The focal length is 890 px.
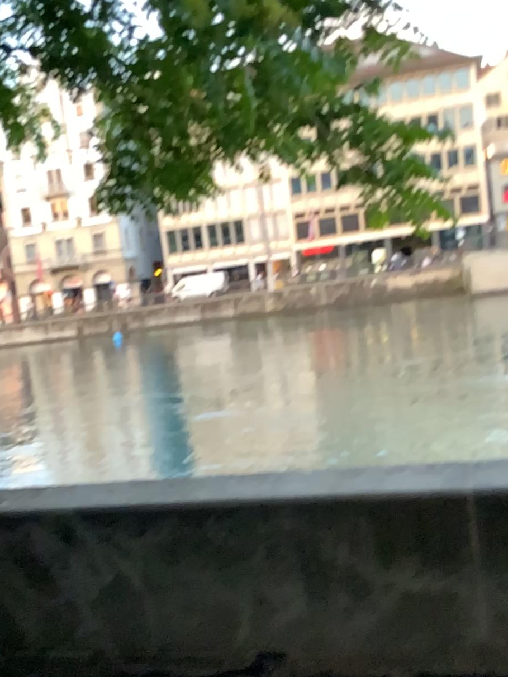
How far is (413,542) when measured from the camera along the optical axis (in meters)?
3.17

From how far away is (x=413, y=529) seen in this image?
3.16m

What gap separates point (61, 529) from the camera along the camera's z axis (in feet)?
11.7

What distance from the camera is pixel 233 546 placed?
337 centimetres

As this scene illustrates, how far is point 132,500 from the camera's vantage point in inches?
139

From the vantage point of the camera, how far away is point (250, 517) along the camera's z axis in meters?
3.33

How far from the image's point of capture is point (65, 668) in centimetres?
356

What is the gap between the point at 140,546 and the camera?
348 centimetres

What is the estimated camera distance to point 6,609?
3.59 m
